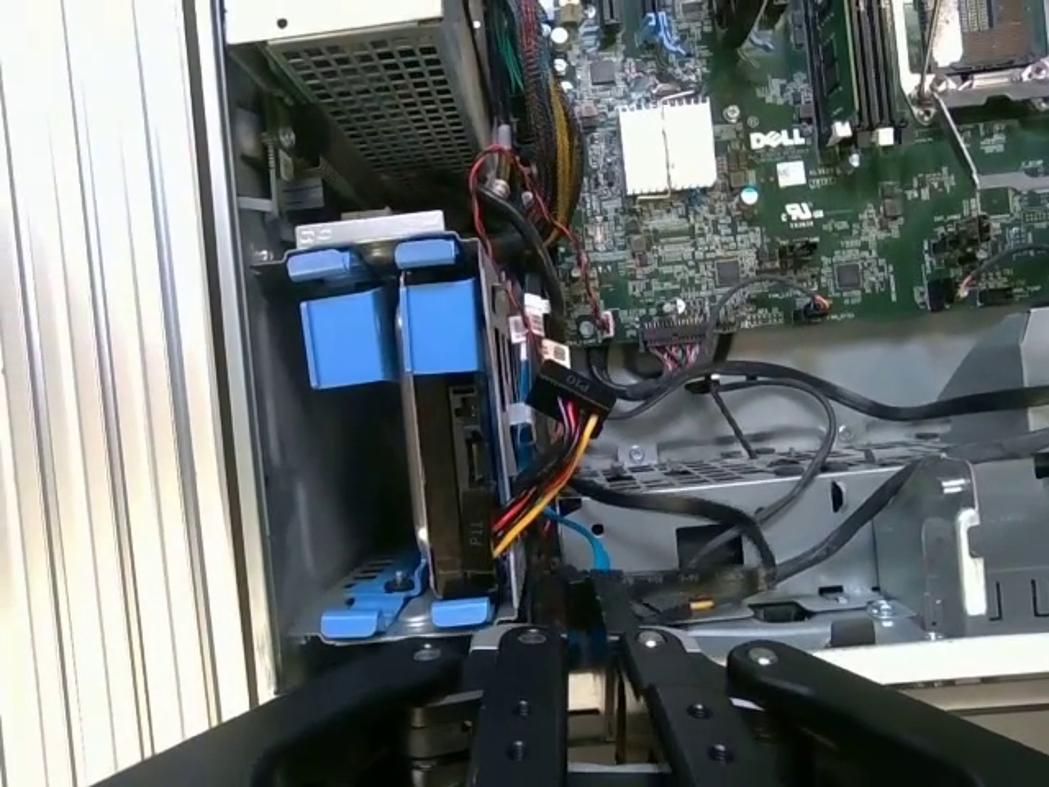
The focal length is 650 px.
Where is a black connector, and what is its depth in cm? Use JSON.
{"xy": [554, 384], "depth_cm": 18.3}
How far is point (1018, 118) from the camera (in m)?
0.32
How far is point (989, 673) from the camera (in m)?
0.17
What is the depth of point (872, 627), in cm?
17.6
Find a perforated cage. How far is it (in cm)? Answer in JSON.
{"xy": [399, 89], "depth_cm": 21.7}
